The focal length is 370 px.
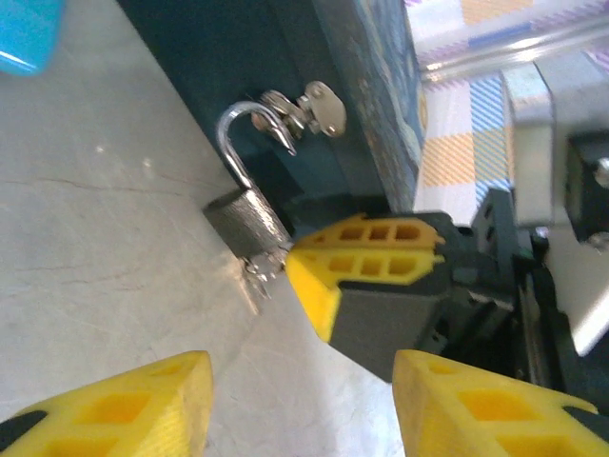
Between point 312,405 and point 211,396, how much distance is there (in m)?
0.175

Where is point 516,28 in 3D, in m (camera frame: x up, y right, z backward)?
(0.313, 0.337, -0.573)

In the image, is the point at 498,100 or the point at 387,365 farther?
the point at 498,100

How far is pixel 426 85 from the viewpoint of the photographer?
2.221ft

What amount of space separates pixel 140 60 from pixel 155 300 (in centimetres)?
9.4

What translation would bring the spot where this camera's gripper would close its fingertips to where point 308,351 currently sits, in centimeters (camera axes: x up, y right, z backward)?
(-4.6, 0.6, -15.5)

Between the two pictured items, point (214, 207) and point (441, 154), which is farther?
point (441, 154)

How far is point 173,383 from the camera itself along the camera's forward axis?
0.236 ft

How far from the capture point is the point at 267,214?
15.6cm

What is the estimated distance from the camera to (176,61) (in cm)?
14.9

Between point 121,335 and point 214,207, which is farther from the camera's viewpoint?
point 214,207

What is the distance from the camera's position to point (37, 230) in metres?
0.109

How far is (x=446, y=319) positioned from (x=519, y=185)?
0.184 ft

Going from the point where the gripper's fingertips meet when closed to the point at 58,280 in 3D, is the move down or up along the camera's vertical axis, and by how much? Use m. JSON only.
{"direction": "up", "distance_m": 0.020}

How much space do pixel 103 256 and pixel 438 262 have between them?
11.8cm

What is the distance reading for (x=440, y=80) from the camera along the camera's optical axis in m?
0.662

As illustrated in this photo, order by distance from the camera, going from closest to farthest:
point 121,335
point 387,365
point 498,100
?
1. point 121,335
2. point 387,365
3. point 498,100

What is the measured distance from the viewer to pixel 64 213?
0.117m

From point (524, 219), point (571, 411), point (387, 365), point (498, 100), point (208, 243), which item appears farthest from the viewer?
point (498, 100)

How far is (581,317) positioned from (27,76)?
0.601 feet

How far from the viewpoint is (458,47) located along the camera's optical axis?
0.617 m

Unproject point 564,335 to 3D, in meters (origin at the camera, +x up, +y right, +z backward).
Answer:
(-0.033, 0.083, -0.115)

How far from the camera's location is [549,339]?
115mm

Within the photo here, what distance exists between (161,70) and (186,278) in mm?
87

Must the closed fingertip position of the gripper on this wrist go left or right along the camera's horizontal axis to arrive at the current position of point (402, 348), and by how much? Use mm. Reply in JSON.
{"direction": "right", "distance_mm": 39}

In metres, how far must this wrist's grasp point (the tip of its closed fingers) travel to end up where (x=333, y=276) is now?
0.056

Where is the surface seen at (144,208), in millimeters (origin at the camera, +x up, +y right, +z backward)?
(8, -59, -143)
